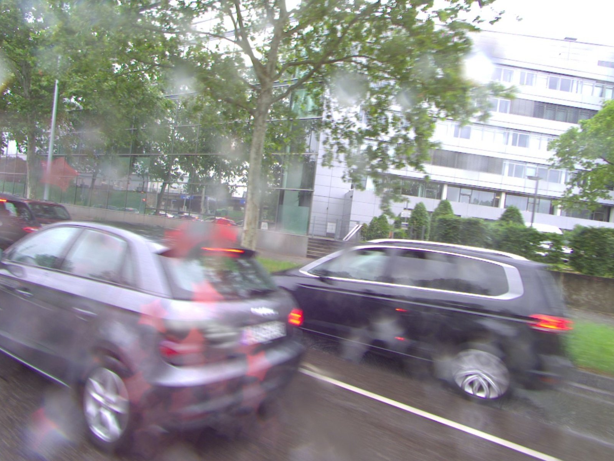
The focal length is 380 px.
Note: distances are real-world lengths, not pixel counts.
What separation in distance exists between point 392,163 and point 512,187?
42.4 metres

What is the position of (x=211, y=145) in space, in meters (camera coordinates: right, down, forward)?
(-7.92, -6.78, 31.99)

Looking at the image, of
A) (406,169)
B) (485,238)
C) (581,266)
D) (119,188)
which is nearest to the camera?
(406,169)

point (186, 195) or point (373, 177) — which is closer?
point (373, 177)

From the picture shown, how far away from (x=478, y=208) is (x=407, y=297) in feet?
129

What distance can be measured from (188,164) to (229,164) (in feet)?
18.2

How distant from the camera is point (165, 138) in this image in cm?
3729

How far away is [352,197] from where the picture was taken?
39332 millimetres

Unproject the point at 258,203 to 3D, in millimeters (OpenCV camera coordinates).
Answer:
(-1490, -805, 11655)

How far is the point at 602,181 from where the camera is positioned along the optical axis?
79.8 feet

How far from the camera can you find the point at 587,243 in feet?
47.5

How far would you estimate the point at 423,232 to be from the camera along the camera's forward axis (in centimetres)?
2135

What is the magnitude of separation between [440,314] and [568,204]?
2781 cm

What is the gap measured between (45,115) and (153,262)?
66.4 feet

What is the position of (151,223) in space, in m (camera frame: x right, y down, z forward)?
(-11.69, -0.46, 28.82)

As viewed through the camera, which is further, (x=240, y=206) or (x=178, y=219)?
(x=178, y=219)

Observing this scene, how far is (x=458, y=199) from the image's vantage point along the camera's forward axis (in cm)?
4754

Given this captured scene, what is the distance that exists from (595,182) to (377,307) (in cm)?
2962

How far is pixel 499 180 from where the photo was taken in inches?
1813

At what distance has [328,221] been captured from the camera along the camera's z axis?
148ft

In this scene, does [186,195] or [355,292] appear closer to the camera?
[355,292]

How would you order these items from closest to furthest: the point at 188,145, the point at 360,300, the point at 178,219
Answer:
the point at 360,300, the point at 178,219, the point at 188,145

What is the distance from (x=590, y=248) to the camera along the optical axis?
47.4 ft
